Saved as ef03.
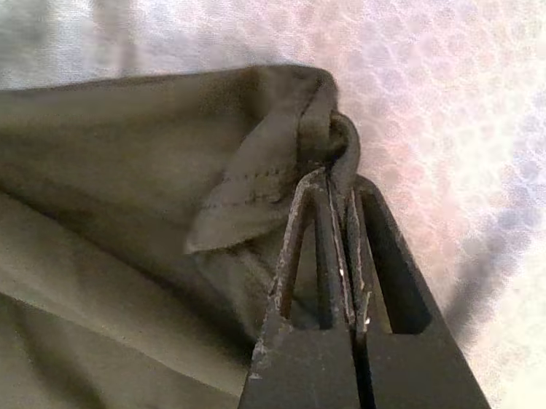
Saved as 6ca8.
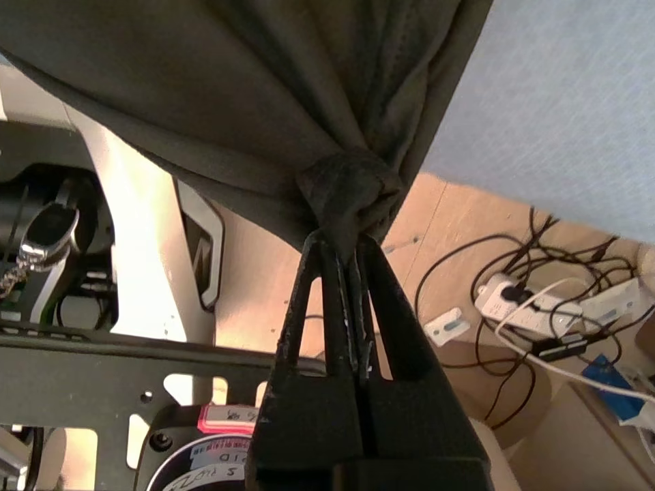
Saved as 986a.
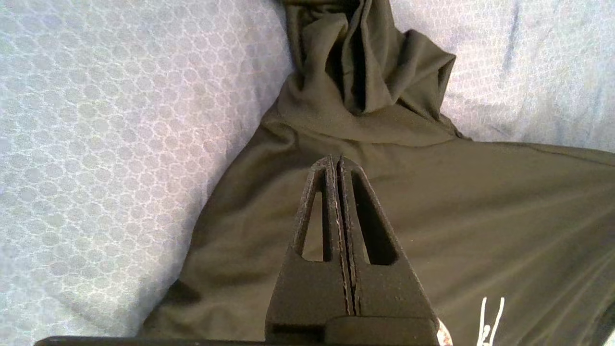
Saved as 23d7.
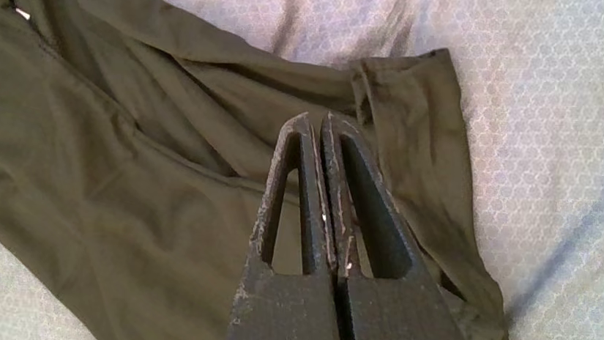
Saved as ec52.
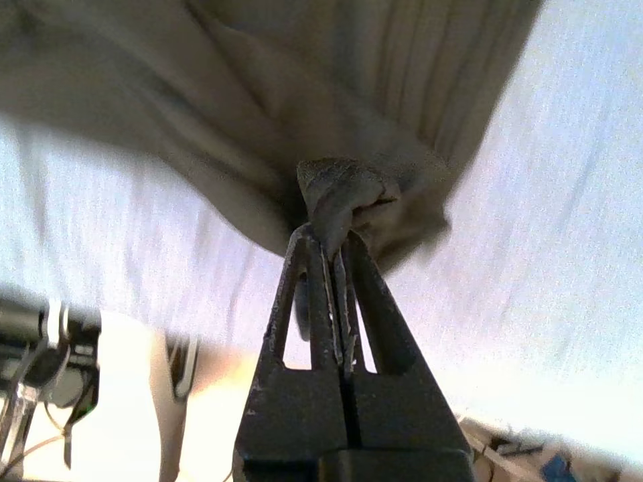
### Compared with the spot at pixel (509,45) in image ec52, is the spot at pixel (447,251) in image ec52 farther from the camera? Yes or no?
yes

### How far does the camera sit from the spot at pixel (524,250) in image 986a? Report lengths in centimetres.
29.7

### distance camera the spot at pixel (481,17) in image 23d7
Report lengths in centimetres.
28.9

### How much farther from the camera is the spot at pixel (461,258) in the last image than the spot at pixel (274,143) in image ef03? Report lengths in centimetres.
8.4

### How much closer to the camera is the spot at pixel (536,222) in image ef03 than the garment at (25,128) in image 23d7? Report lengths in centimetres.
19.1

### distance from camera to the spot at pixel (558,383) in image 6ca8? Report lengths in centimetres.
105.2

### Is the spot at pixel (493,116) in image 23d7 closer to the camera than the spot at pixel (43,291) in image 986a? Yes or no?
no

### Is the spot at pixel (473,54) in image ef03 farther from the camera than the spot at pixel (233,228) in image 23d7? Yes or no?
no

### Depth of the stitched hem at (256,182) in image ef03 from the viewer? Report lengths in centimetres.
12.8

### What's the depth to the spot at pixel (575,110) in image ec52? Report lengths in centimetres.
18.7

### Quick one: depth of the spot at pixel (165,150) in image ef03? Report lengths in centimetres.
13.3

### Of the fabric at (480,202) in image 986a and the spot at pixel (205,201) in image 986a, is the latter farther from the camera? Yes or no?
no

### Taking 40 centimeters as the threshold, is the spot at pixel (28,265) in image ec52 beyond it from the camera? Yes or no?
no

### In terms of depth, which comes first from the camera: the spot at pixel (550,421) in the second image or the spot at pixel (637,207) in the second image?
spot at pixel (637,207) in the second image

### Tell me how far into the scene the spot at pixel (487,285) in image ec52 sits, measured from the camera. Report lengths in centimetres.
21.7

